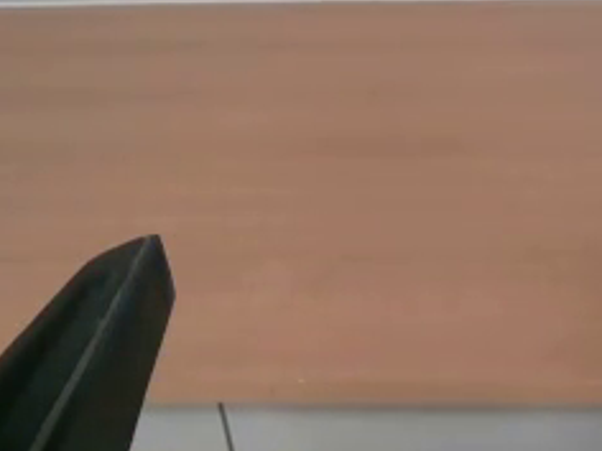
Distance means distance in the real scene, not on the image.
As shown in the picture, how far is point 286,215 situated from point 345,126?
0.450 feet

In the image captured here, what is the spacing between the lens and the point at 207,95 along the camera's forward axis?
2.448 ft

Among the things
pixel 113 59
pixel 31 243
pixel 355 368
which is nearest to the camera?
pixel 355 368

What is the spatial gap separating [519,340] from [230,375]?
153 mm

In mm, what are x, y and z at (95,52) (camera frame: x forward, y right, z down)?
(857, -196, -166)

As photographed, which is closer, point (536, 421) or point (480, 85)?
point (536, 421)

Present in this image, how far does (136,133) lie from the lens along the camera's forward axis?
0.69m

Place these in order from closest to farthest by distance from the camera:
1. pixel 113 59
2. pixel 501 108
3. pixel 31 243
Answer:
pixel 31 243
pixel 501 108
pixel 113 59

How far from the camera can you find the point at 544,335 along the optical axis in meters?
0.43

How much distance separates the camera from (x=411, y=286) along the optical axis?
48.3cm

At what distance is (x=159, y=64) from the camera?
819mm

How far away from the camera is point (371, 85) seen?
0.74m

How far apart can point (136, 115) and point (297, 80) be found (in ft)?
0.47

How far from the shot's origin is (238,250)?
1.746 feet

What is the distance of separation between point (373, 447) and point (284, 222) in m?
0.17

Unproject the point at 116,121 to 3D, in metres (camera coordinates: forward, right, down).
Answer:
(0.713, -0.148, -0.083)

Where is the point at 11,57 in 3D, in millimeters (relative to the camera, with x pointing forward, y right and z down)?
(864, -277, -161)

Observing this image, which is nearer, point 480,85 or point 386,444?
point 386,444

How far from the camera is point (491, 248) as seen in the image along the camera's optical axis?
50.8 cm

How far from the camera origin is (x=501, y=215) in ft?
1.77

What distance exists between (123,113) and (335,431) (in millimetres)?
377

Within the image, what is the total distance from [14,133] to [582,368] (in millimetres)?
498

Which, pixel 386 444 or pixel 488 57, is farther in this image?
pixel 488 57
